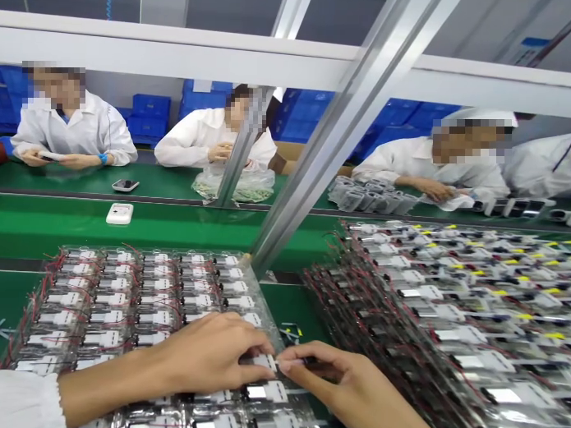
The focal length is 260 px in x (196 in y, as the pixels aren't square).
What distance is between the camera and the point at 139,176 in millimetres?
907

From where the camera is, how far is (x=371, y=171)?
1509 millimetres

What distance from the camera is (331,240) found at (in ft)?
1.781

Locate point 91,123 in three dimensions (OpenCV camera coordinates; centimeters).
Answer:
(-68.9, -46.0, 78.2)

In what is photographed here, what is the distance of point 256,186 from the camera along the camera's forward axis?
899mm

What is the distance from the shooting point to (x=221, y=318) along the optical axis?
27.1 centimetres

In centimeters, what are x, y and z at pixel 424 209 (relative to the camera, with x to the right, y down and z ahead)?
(54.0, -2.9, 143.3)

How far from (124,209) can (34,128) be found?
2.139 feet

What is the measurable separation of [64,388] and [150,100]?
3956 millimetres

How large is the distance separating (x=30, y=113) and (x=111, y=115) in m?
0.302

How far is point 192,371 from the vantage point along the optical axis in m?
0.215

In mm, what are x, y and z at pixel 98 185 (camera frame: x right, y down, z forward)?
(-677, -144, 810)

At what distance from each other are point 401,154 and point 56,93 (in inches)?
59.82

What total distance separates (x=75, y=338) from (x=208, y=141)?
0.966 meters

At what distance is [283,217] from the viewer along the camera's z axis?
43.1 cm

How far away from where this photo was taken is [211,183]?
0.823 meters

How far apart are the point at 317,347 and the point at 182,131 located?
0.938m

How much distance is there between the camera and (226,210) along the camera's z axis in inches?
33.04
